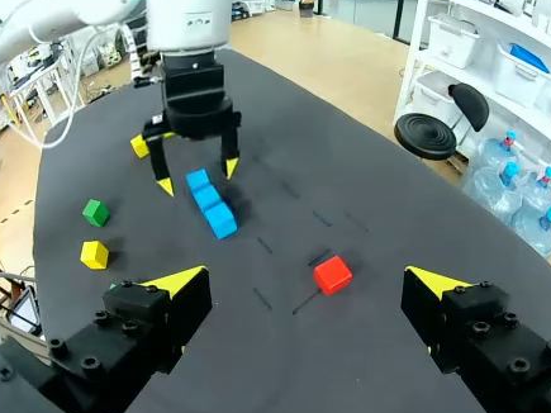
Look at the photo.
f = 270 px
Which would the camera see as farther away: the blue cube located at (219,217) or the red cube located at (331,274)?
blue cube
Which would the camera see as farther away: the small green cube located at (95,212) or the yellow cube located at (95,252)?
small green cube
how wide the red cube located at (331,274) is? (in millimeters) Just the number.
35
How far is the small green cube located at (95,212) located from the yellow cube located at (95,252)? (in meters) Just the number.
0.081
